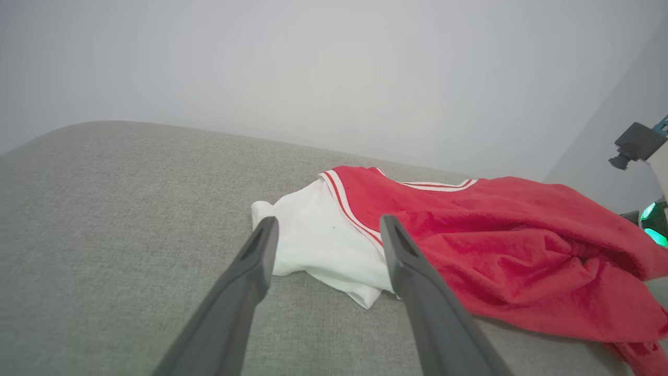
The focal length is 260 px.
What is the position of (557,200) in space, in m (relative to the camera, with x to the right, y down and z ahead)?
(0.226, 0.020, 0.250)

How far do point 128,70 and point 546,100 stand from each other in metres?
0.82

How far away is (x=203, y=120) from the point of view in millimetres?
494

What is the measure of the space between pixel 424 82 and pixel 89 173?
0.52m

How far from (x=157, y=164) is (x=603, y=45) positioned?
80.0cm

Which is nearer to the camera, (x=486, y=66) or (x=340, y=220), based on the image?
(x=340, y=220)

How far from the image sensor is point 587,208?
23.4 cm

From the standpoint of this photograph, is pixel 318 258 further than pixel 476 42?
No

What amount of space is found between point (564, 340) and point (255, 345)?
0.23m

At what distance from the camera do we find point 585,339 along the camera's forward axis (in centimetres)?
19.1

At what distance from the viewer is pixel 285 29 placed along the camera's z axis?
0.41 meters

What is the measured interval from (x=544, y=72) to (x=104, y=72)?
0.82 meters

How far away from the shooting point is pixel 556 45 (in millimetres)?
468

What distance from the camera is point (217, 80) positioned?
0.45m

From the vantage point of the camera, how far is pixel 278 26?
1.339 feet

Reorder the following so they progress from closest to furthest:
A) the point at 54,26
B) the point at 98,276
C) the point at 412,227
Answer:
the point at 98,276, the point at 412,227, the point at 54,26

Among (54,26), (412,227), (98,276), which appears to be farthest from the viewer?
(54,26)

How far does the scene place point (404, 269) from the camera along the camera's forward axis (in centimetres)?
7.7

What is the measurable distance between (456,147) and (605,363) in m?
0.47

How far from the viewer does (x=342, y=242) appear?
0.20m

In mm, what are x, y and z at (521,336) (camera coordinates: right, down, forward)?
(143, 118, 186)

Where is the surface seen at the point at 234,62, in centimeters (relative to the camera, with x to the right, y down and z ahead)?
(-16.8, -20.2, 43.6)

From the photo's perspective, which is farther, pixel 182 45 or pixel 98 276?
pixel 182 45
